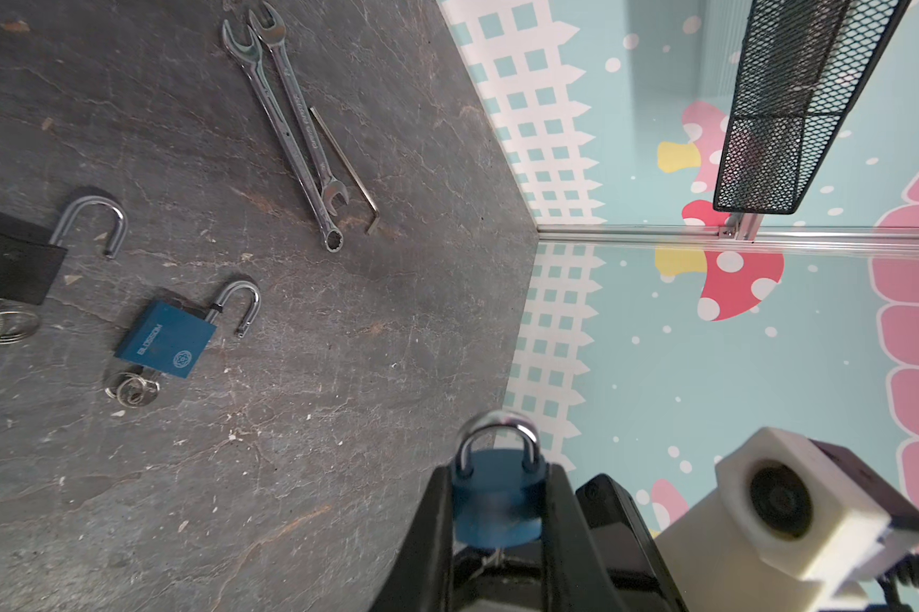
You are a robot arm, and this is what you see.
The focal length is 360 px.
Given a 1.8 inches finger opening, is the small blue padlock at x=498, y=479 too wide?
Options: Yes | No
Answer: No
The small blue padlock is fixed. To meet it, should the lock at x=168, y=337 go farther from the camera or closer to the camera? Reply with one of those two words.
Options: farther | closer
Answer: closer
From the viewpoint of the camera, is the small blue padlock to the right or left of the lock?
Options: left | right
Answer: right
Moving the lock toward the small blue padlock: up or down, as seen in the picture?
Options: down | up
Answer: down
